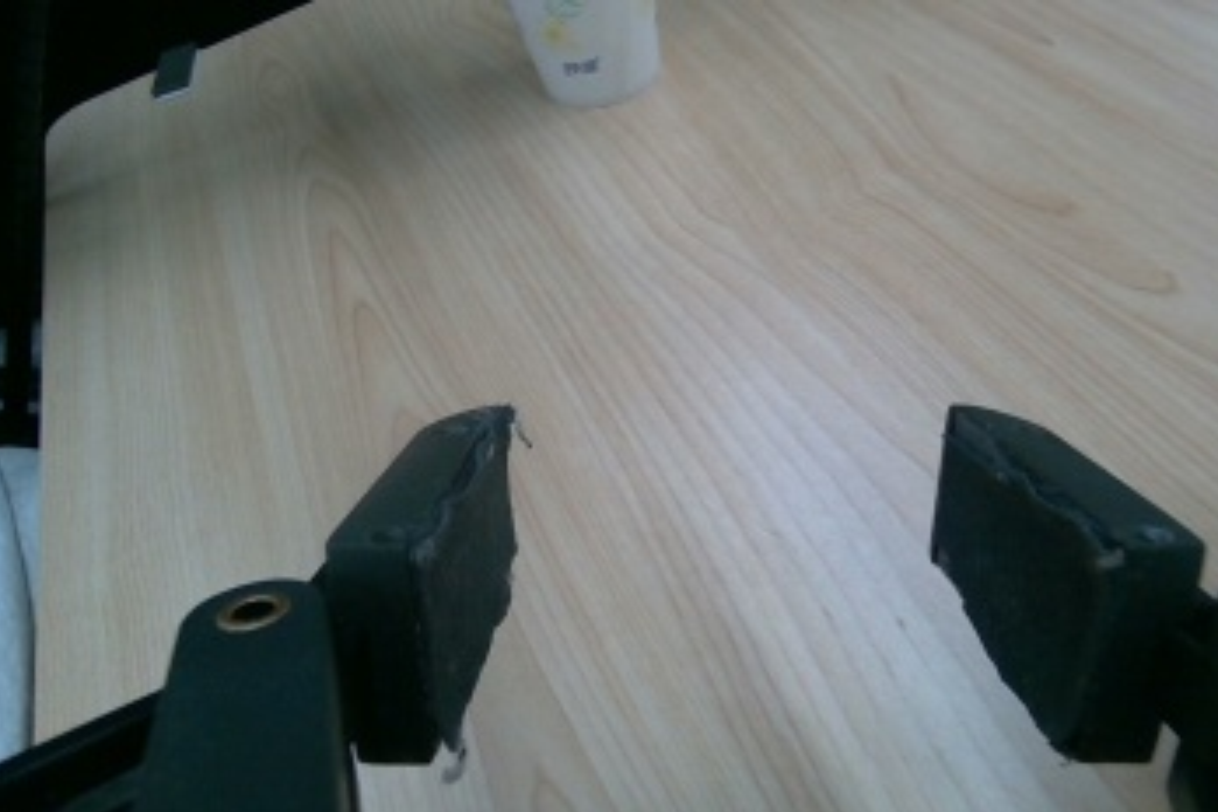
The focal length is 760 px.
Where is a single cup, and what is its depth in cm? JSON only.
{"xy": [589, 43], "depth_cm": 30.1}
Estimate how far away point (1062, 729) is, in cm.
7.5
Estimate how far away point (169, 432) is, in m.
0.268
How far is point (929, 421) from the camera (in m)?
0.215
